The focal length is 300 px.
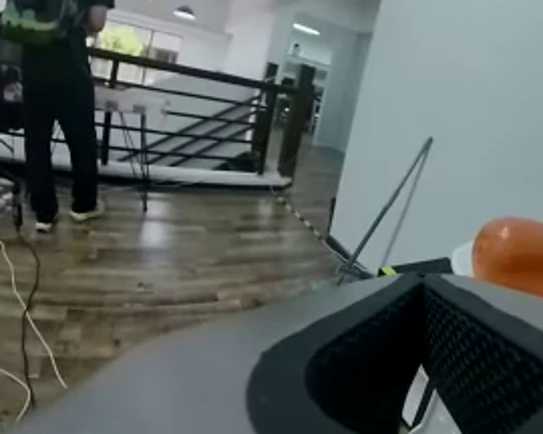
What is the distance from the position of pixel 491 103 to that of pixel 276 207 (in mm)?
2006

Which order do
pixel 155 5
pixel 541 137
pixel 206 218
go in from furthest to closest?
pixel 155 5 → pixel 206 218 → pixel 541 137

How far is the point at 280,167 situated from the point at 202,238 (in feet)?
4.380

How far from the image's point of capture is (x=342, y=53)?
464.7cm

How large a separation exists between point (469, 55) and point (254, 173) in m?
2.380

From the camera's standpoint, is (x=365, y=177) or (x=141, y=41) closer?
(x=365, y=177)

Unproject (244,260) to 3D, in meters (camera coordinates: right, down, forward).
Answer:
(-0.161, 0.253, 1.965)

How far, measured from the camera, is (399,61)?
1.413 meters

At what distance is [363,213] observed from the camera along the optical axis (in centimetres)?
177.6

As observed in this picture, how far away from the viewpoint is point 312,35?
4.819 meters

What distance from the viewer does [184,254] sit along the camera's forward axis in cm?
194.3

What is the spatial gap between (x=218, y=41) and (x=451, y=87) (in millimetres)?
5861

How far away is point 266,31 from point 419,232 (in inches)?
159.14

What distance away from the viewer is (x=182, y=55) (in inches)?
239.58

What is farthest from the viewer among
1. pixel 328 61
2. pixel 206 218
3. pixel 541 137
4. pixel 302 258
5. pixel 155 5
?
pixel 155 5

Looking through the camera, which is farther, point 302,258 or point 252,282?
point 302,258

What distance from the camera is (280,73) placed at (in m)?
4.134

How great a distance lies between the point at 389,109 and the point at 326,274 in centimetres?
104.1

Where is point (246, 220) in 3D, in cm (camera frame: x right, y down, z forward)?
(-18.5, 2.3, 245.7)

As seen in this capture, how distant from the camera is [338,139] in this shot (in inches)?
203.37

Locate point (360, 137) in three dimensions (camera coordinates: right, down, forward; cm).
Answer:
(52.0, -47.3, 177.4)

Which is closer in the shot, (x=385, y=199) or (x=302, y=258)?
(x=385, y=199)

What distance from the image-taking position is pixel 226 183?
2925mm
